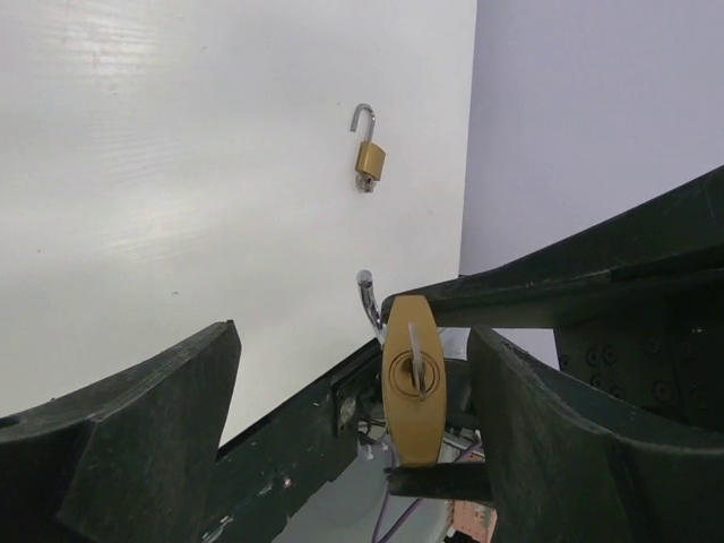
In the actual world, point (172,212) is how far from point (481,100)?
Approximately 57.6 cm
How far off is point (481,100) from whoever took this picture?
Approximately 75.6 cm
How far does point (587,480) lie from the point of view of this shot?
Approximately 6.7 cm
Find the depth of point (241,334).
Approximately 40.1 cm
